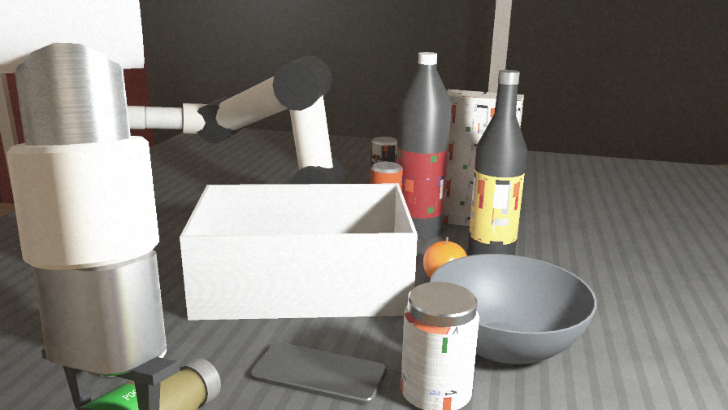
<question>Does the camera see the jar at 439,346 at a greater distance than the bottle at 424,146? True or false?</question>
<answer>false</answer>
<question>Say how far the phone at 320,372 is from point 7,221.</question>
<answer>about 74.2 centimeters</answer>
<question>Which one's nearer, the phone at 320,372 or the bowl at 522,305?</question>
<answer>the phone</answer>
<question>Which one is more in the foreground, point 504,74 or point 383,154?</question>
<answer>point 504,74</answer>
